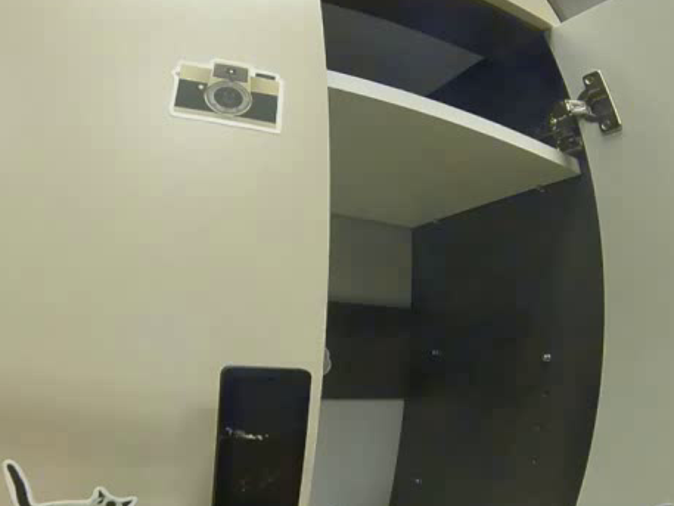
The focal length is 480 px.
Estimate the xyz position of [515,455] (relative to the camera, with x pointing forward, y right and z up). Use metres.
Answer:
(0.368, 0.172, -0.190)

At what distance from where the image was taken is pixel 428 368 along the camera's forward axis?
53.2 centimetres

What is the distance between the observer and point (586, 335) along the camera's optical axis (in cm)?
32.7

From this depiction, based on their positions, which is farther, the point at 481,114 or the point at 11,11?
the point at 481,114

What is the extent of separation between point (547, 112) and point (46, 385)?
43.8cm

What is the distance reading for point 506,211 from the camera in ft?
1.448

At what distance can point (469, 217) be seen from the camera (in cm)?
49.5

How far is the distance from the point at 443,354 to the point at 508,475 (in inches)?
6.86

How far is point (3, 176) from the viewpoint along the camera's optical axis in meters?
0.150

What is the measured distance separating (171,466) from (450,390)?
38.7 cm

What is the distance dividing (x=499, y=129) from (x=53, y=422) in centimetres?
34.6

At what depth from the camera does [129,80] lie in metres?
0.183

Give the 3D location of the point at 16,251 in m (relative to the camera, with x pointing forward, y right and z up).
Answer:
(0.146, -0.117, 0.005)

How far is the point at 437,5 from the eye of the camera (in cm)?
38.5

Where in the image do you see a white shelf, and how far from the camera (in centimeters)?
(431,149), 35.6 centimeters

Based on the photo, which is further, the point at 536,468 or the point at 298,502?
the point at 536,468

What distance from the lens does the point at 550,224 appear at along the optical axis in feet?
1.258

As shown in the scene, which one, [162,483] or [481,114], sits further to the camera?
[481,114]
